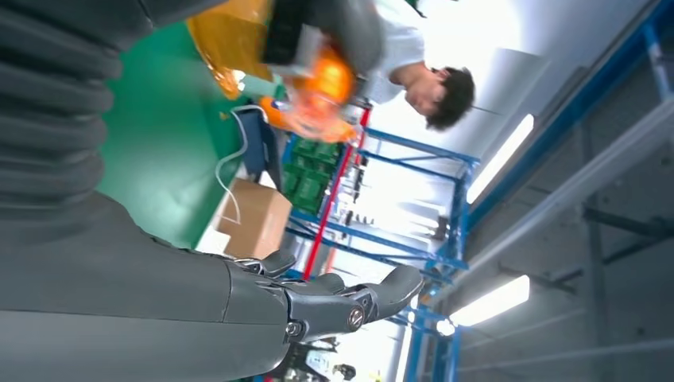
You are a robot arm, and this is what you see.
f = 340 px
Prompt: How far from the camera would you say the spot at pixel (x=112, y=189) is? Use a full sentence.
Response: The camera sees the spot at pixel (x=112, y=189) at a depth of 50.1 cm.

